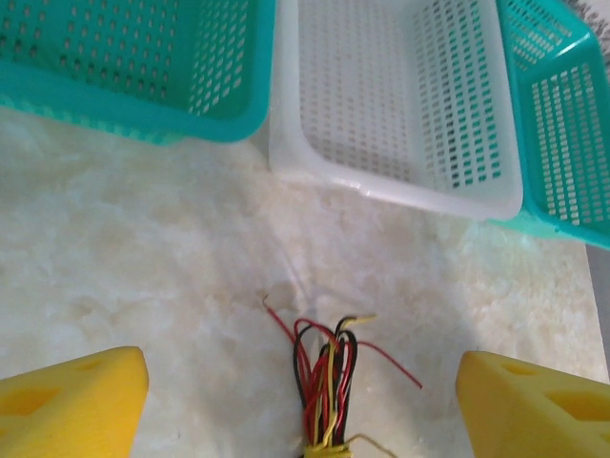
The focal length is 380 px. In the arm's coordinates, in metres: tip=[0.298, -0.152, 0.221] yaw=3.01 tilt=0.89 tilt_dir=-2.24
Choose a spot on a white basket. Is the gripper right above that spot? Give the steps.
White basket: at (381, 186)
Going straight down, the gripper lands at: (142, 348)
Offset right in the image ≈ 0.128 m
Offset up in the image ≈ 0.113 m
Image right, in the arm's axes = (cos(yaw), sin(yaw)) = (cos(3.01), sin(3.01)) = (-0.991, 0.131)
Image up, in the arm's axes = (-sin(yaw), cos(yaw)) = (-0.131, -0.991)
Move = offset right × image right + offset up × image up = 0.128 × (-0.991, 0.131) + 0.113 × (-0.131, -0.991) = (-0.142, -0.095) m
New position = tip + move = (0.298, -0.152) + (-0.142, -0.095) = (0.156, -0.247) m
Length of the move = √((-0.142)² + (-0.095)²) = 0.171 m
Lined up (within 0.02 m)? 0.171 ≥ 0.02, so no
